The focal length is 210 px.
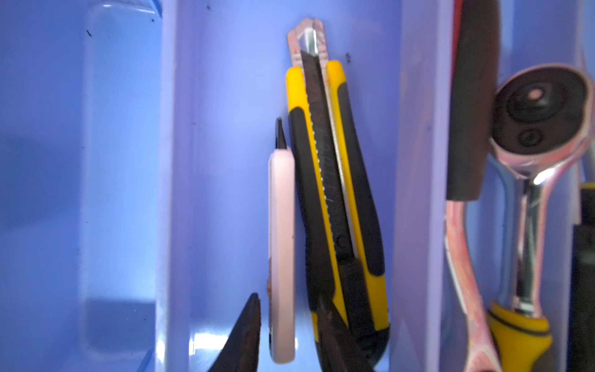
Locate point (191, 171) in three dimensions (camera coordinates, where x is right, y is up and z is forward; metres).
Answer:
(-0.044, 0.006, 0.097)

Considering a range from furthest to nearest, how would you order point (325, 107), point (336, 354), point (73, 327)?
point (73, 327), point (325, 107), point (336, 354)

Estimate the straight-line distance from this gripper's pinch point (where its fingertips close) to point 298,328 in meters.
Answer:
0.022

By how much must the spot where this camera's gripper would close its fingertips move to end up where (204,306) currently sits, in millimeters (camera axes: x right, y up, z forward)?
(-38, -4, 6)

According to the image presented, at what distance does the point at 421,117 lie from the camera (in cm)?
6.6

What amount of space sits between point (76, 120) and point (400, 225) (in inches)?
8.29

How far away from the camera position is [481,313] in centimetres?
7.3

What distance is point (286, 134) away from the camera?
10.4 centimetres

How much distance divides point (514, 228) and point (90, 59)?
0.263m

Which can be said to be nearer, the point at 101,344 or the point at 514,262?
the point at 514,262

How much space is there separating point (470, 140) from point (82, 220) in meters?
0.230

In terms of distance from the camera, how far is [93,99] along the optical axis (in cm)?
15.4

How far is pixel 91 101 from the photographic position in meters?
0.154

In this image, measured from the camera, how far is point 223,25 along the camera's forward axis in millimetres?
100

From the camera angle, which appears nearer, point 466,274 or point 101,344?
point 466,274

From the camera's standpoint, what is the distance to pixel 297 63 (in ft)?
0.327

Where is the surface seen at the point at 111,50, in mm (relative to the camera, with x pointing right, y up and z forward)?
(-130, 95, 156)

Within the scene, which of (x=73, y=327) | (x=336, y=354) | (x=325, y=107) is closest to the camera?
(x=336, y=354)

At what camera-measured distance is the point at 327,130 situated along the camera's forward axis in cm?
9.8

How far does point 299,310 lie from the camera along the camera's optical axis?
0.345 feet

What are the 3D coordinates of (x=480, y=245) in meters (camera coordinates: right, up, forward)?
(0.083, -0.024, 0.089)

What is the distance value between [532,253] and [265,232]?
0.343 feet

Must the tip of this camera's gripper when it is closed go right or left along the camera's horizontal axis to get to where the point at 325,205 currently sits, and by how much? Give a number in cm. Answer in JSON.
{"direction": "right", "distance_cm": 2.0}

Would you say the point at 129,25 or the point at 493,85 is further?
the point at 129,25

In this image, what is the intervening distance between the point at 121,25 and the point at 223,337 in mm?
212

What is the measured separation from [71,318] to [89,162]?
105 millimetres

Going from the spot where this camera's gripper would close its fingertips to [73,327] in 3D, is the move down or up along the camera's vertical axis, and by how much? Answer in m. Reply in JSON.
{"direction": "down", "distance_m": 0.045}
